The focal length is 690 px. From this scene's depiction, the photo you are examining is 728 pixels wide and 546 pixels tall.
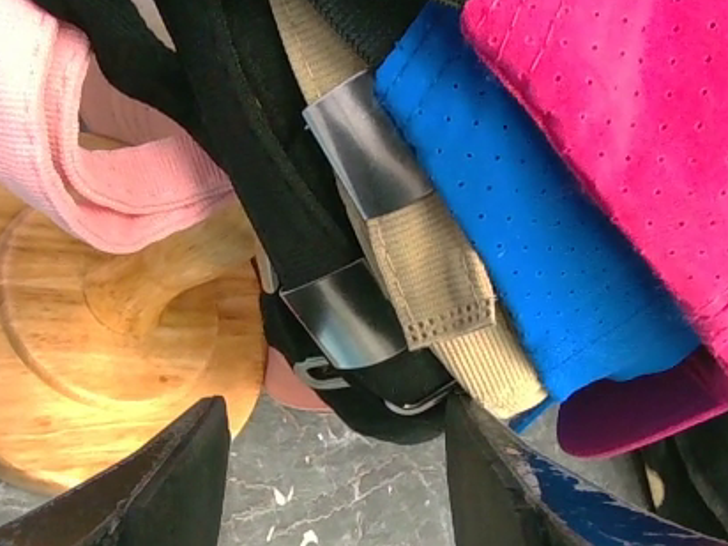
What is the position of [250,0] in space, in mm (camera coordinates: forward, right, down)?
(105, -17, -40)

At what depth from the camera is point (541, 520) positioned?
0.08 meters

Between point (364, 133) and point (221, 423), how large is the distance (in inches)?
2.52

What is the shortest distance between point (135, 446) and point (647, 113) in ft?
0.73

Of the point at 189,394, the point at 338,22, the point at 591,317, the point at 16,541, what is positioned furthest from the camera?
the point at 189,394

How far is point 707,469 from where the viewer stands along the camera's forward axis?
0.50 m

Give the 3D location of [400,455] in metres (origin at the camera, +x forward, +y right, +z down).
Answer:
(0.386, 0.021, 0.103)

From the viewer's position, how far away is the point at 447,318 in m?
0.11

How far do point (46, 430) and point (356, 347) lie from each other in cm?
16.2

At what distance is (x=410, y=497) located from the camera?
0.38 m

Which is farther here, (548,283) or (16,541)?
(548,283)

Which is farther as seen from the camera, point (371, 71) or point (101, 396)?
point (101, 396)

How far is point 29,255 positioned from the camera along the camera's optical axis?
9.94 inches

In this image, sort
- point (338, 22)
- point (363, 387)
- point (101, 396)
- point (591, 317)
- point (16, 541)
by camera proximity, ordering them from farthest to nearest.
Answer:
point (101, 396), point (363, 387), point (591, 317), point (338, 22), point (16, 541)

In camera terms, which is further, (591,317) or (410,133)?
(591,317)

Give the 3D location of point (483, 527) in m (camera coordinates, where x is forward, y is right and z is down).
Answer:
(0.105, 0.019, 0.040)

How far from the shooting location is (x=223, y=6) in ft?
0.34

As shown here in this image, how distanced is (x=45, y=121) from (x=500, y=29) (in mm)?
73

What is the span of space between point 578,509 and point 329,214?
0.195 feet

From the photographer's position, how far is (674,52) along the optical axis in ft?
0.32

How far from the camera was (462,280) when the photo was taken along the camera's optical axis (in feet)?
0.35

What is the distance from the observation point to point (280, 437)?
0.33 metres
